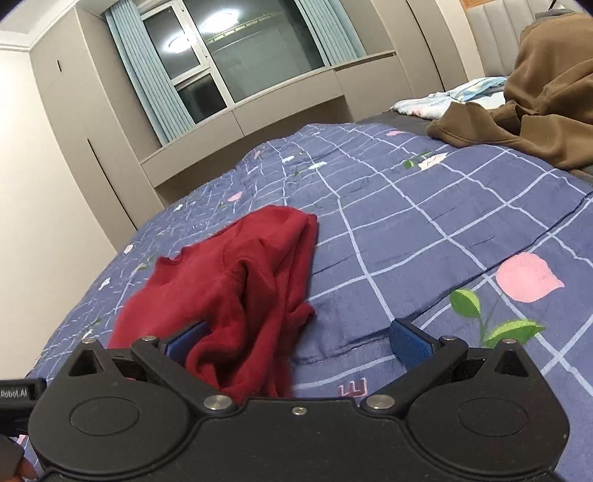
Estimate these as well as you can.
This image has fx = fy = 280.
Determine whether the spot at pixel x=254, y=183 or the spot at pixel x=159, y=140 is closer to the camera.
spot at pixel x=254, y=183
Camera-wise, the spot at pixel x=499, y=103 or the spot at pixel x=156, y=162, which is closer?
spot at pixel x=499, y=103
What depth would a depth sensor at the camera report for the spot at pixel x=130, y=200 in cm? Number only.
161
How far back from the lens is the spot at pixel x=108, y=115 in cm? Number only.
132
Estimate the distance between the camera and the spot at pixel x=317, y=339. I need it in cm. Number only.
16
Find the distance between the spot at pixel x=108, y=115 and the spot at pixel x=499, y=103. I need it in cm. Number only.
205
